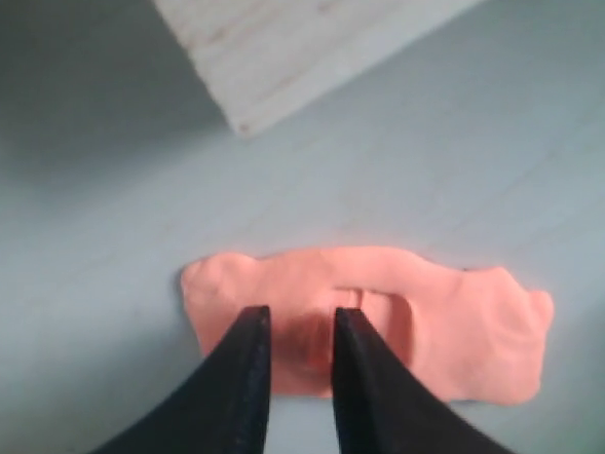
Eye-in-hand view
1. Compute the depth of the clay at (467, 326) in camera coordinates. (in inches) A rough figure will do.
Looks like 5 inches.
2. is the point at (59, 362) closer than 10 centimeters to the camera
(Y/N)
N
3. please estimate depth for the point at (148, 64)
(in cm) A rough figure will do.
About 12 centimeters from the camera.
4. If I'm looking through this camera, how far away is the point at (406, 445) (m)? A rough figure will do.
0.07 meters or so.
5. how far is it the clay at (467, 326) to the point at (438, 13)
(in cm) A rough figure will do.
Around 9 centimeters, point to point.
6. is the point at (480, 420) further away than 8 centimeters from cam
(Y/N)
Y
